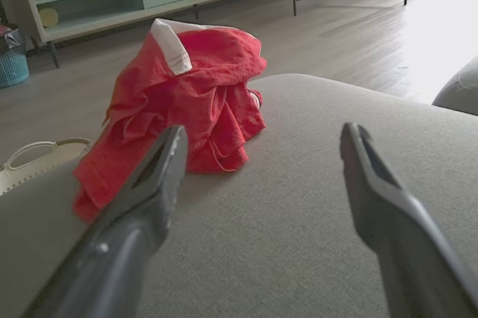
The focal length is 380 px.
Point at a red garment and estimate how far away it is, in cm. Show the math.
Position in the image: (199, 98)
Edge pixels: (111, 101), (244, 162)
Size in pixels = √((244 - 111)² + (162 - 101)²) = 146 px
Actual size ≈ 14.8 cm
Distance from the camera = focal length · actual size / size in pixels = 380 · 14.8 / 146 = 38.5 cm
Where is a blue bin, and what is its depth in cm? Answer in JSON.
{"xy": [3, 71], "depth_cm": 172.1}
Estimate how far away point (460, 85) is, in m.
0.610
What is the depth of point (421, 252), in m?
0.067
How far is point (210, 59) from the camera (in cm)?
42.6
